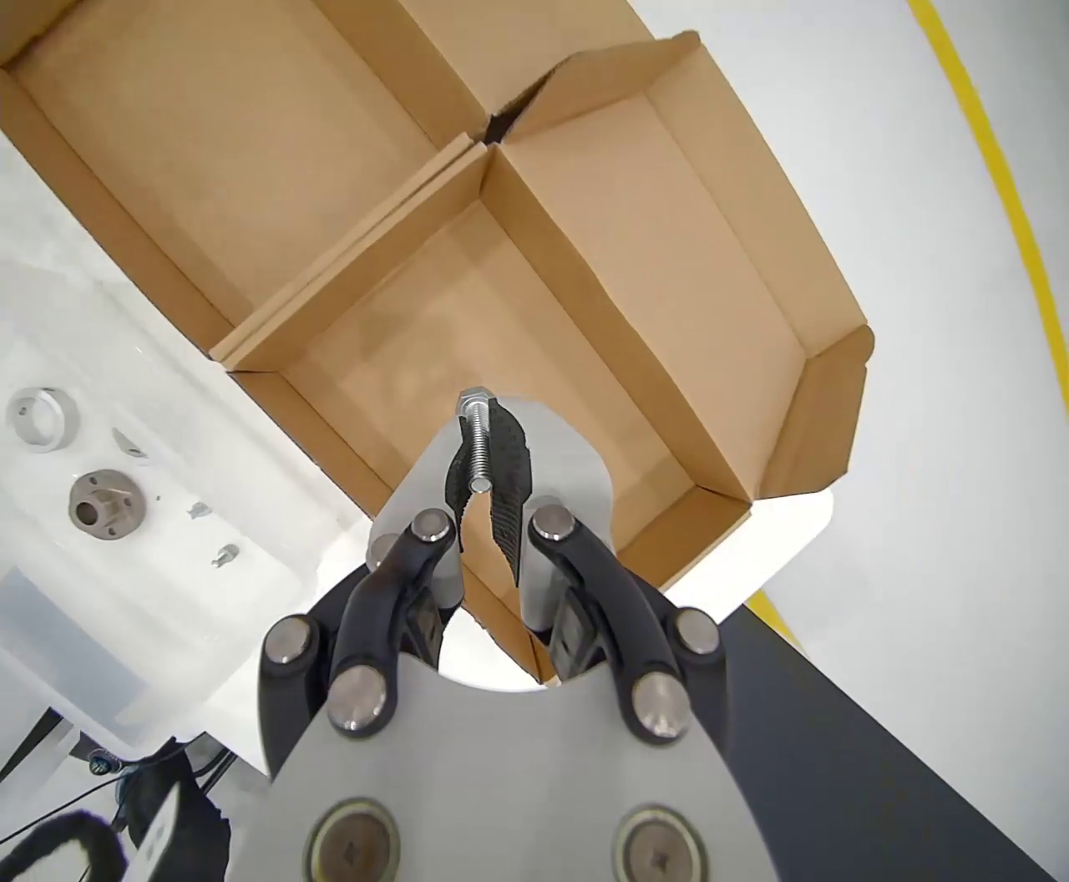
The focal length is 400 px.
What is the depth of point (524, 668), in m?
0.295
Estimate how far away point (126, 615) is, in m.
0.323
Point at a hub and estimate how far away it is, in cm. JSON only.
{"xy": [103, 501], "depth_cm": 28.6}
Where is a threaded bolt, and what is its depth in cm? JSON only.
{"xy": [475, 438], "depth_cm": 12.8}
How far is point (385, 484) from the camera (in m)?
0.324
